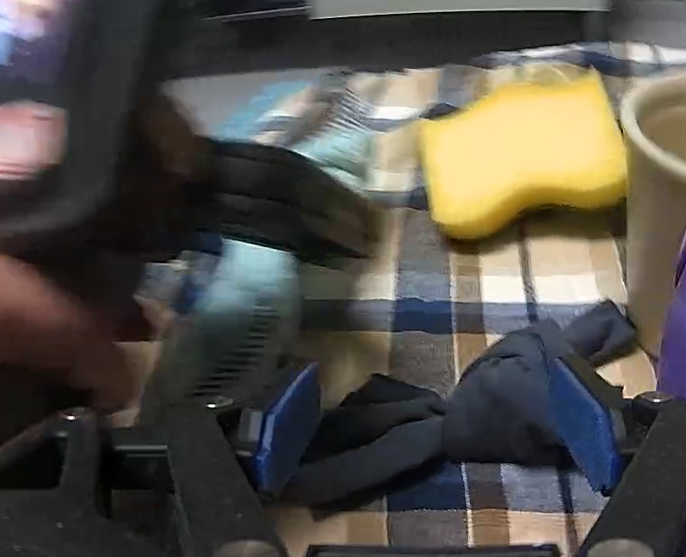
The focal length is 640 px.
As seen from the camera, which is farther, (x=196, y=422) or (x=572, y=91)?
(x=572, y=91)

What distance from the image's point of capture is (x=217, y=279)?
0.297 m

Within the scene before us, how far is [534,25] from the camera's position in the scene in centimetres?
135.8

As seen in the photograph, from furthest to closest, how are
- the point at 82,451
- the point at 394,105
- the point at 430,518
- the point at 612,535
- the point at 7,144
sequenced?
the point at 394,105 > the point at 430,518 > the point at 7,144 > the point at 82,451 > the point at 612,535

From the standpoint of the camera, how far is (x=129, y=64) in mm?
120

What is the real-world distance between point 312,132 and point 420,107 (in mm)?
85

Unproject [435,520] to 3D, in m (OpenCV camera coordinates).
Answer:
(0.030, 0.084, 0.210)

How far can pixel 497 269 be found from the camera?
279mm

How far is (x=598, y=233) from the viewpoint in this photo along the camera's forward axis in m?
0.282

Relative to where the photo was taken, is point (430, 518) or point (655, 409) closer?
point (655, 409)

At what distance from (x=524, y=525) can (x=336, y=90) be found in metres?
0.281

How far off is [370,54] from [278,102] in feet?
3.410

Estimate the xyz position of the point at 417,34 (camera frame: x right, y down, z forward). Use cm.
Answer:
(16.8, -57.5, 143.2)

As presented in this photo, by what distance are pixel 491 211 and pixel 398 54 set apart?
118.7cm

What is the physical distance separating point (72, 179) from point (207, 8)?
136.0 centimetres

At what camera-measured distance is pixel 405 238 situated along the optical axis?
305mm

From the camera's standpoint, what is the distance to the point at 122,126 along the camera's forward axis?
120 millimetres

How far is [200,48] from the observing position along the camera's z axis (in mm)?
1446

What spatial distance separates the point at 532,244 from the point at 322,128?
14.6 centimetres

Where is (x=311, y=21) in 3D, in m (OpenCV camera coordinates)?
(-0.095, -0.660, 1.575)

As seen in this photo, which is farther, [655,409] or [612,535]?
[655,409]

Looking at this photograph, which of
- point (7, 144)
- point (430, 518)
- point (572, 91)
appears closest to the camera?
point (7, 144)

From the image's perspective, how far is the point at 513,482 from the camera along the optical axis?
0.214m
